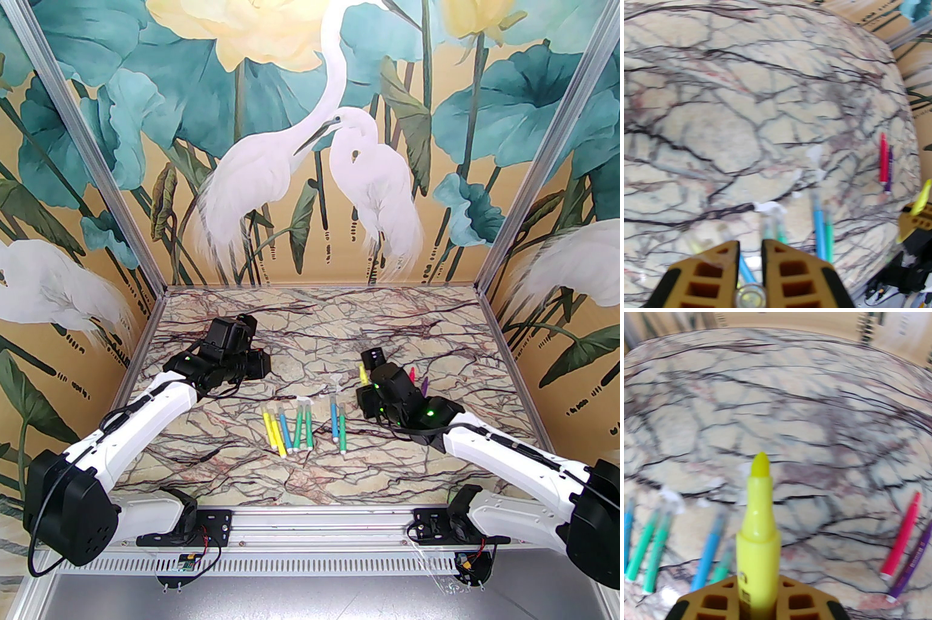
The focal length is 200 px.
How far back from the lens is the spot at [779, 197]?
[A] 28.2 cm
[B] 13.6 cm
[A] 28.2 cm
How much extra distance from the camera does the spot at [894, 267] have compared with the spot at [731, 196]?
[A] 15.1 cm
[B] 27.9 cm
[A] 15.1 cm
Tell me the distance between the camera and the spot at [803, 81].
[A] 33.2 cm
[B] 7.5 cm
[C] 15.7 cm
[A] 33.2 cm
